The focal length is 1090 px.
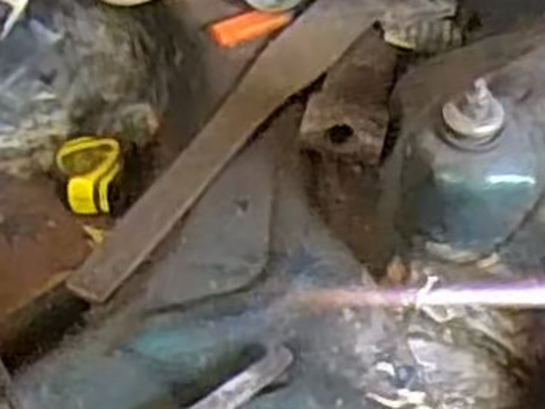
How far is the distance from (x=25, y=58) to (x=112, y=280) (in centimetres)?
40.6

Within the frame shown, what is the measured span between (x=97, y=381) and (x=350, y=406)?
155 mm

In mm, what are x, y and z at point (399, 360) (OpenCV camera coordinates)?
(81, 99, 692)

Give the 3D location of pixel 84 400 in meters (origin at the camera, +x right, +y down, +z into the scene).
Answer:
(-0.112, 0.117, 0.652)

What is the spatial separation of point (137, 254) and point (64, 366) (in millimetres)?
114

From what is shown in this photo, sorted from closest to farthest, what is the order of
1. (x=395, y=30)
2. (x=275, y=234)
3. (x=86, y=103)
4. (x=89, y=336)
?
(x=89, y=336) → (x=275, y=234) → (x=395, y=30) → (x=86, y=103)

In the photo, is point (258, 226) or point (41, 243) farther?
point (41, 243)

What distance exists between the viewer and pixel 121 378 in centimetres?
66.5

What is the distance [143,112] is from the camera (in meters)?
1.032

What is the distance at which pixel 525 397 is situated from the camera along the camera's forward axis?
0.673 meters

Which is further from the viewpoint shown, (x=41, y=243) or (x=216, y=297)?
(x=41, y=243)

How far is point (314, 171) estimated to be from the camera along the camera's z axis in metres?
0.800

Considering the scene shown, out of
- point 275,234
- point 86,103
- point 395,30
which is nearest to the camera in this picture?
point 275,234

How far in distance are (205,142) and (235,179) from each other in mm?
40

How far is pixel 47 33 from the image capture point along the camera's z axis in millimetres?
1093

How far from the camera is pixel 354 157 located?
2.654 ft

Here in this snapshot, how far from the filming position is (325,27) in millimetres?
902

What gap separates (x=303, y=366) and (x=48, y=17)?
0.560 metres

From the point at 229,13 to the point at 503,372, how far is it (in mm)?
397

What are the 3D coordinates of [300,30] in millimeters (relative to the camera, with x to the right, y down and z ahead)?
(23, -142, 896)

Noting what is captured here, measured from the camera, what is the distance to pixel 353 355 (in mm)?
692

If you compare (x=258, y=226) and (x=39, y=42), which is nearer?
(x=258, y=226)

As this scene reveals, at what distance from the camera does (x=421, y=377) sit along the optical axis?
686 millimetres
